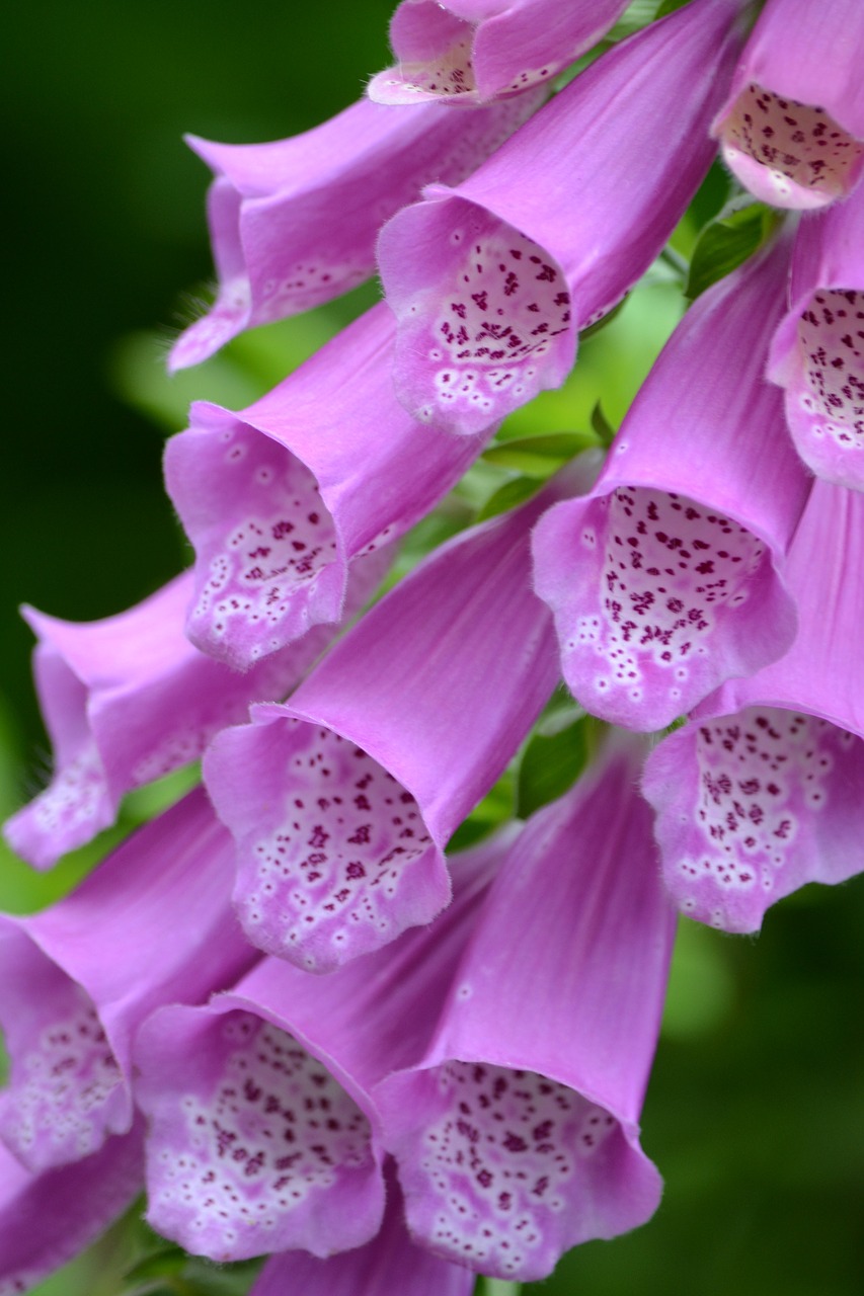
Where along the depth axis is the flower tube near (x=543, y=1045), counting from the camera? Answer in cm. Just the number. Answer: 20.9
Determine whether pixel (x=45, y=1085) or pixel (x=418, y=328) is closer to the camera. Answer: pixel (x=418, y=328)
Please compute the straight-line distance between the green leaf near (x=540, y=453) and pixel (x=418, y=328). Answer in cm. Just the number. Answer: 3.6
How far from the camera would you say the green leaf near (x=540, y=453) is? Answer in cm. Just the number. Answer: 22.8
